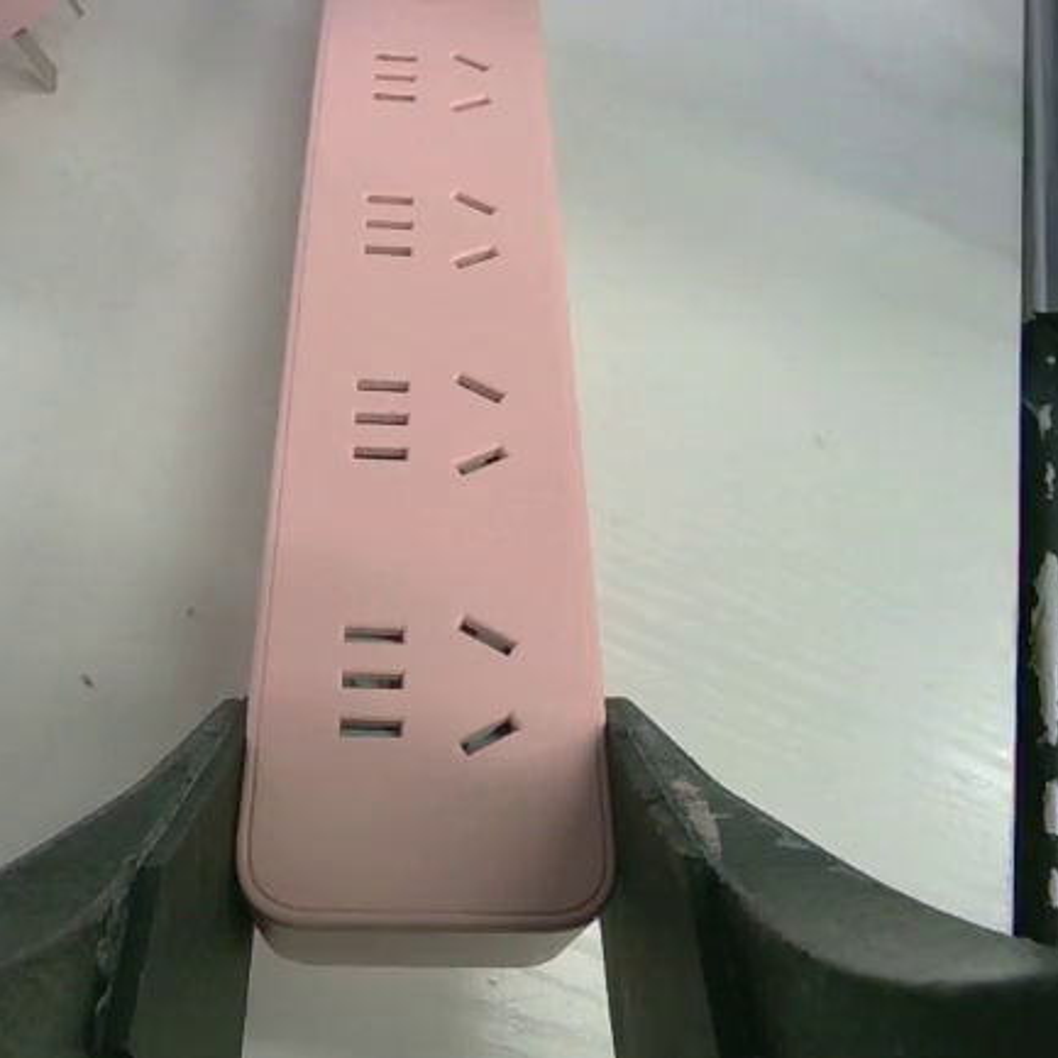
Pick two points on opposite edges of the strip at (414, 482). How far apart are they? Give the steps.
Actual size: about 4.3 cm
Edge pixels: (272, 482), (585, 482)
Size in pixels = 585 - 272 = 313 px
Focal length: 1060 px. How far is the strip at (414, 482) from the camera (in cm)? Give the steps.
Distance = focal length * actual size / size in pixels = 1060 * 4.3 / 313 = 14.6 cm
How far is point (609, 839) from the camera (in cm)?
12.1
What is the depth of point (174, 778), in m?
0.112
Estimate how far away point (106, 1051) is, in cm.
7.2
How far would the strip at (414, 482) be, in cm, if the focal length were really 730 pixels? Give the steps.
Distance = focal length * actual size / size in pixels = 730 * 4.3 / 313 = 10.0 cm
